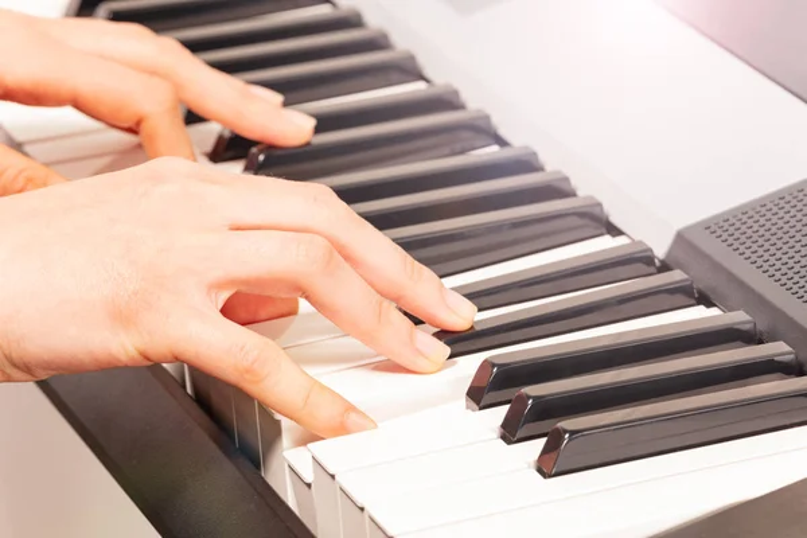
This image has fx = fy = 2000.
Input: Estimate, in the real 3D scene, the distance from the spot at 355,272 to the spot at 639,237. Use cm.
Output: 9.8
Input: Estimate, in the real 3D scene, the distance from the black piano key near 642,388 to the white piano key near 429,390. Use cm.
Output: 6.1
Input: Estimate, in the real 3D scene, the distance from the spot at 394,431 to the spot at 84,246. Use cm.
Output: 10.3
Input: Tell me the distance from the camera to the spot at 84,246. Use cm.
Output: 57.0
